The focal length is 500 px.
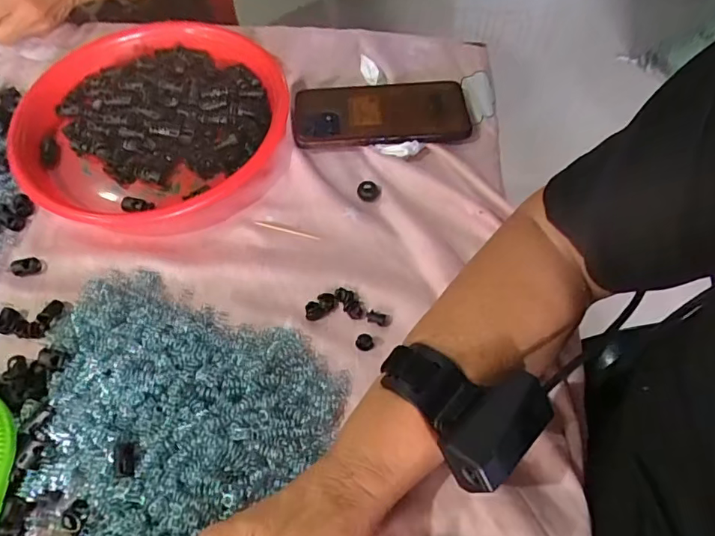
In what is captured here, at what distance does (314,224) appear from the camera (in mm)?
430

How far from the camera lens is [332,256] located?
411mm

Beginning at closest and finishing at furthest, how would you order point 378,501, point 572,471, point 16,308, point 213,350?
point 378,501, point 572,471, point 213,350, point 16,308

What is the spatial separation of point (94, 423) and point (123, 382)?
0.030 metres

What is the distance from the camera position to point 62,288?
397mm

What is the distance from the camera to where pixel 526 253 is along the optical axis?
1.099 feet

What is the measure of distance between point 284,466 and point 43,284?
251 millimetres

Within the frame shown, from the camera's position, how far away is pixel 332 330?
0.382 meters

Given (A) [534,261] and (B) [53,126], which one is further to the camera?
(B) [53,126]

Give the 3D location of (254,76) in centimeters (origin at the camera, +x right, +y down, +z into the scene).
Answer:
(-10.4, -19.3, 50.0)

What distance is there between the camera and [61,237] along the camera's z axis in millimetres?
421

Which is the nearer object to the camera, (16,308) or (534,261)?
(534,261)

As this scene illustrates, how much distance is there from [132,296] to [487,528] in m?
0.297

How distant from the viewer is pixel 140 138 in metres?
0.452

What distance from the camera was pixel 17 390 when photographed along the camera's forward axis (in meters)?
0.332

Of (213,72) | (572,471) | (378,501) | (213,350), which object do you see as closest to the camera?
(378,501)

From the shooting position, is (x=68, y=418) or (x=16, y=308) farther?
(x=16, y=308)

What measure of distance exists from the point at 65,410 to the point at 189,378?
0.082 meters

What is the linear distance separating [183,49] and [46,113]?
15.3 cm

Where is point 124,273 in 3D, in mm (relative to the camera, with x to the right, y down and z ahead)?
(-191, 5, 400)

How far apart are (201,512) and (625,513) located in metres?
0.247

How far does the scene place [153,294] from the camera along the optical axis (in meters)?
0.387

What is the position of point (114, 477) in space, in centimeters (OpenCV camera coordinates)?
(-15.0, 13.0, 30.2)
